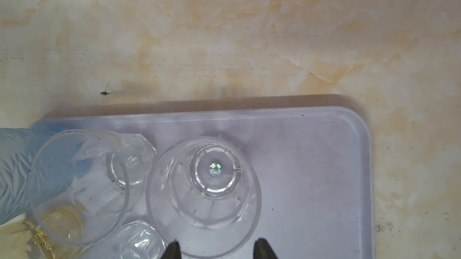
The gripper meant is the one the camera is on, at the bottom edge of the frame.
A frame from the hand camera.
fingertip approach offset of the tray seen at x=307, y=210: 11.5 cm.
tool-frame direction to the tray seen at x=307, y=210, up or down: Down.
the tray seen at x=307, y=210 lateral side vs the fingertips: Right.
